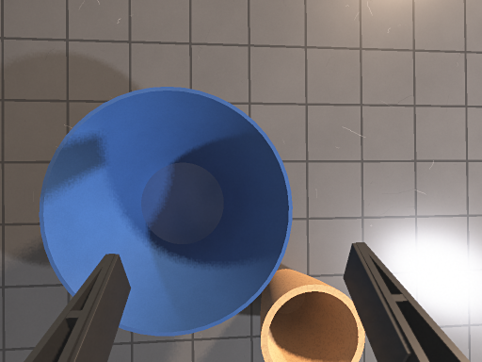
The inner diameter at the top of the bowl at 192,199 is 130 millimeters.
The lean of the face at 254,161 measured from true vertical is 31°.
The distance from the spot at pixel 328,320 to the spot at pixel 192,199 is 124 millimeters.
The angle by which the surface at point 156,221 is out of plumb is 90°.
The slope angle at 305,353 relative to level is 81°.
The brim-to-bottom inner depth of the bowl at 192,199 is 58 millimeters.
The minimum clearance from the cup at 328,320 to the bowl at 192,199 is 8 millimeters.
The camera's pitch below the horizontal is 85°.
